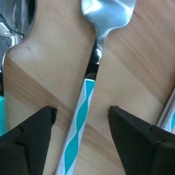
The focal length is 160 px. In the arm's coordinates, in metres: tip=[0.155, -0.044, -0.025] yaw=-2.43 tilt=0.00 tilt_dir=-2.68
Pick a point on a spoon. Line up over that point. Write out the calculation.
Spoon: at (4, 29)
Spot straight below the gripper: (82, 114)
Gap right in the image ≈ -0.043 m
Gap up in the image ≈ 0.054 m
Image right, in the arm's axes = (cos(yaw), sin(yaw)) = (cos(-2.43), sin(-2.43)) = (-0.757, -0.653)
Image up, in the arm's axes = (-sin(yaw), cos(yaw)) = (0.653, -0.757)
Move = gap right · image right + gap up · image up = -0.043 · (-0.757, -0.653) + 0.054 · (0.653, -0.757) = (0.068, -0.013) m
Goal = tip + move = (0.155, -0.044) + (0.068, -0.013) = (0.223, -0.057) m
Length of the move = √(0.068² + (-0.013)²) = 0.069 m
Lined up already (within 0.02 m)? 0.069 ≥ 0.02, so no
